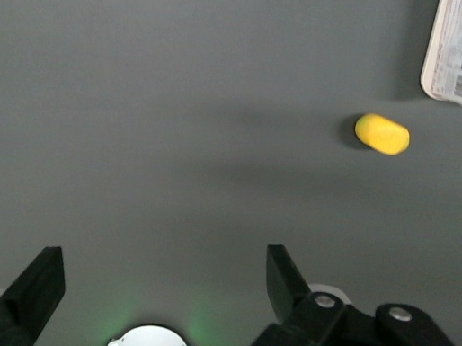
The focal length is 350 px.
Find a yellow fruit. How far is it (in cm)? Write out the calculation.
Location: (381, 134)
Endpoints: (374, 149), (389, 119)
Size in the image = √((389 − 374)² + (149 − 119)²) = 34 px
Real size ≈ 4.8 cm
Distance = focal length × real size ÷ size in the image = 350 × 4.8 ÷ 34 = 49.4 cm
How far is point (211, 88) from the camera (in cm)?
54.7
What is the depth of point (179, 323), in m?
0.70
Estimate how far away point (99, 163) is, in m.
0.59
